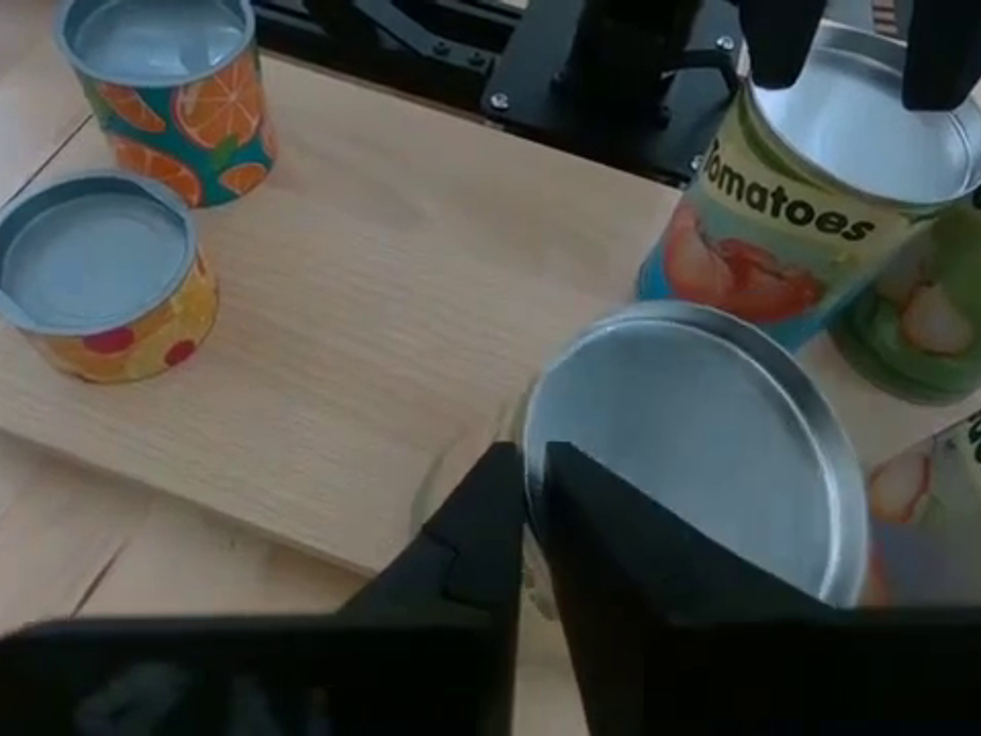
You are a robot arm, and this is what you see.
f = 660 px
1. Moving the blue-grey lid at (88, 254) the least distance sideways to touch a side border, which border, right or left, would it touch?
Left
2. Is it false that the blue-grey lid sits right of the photo's centre?
Yes
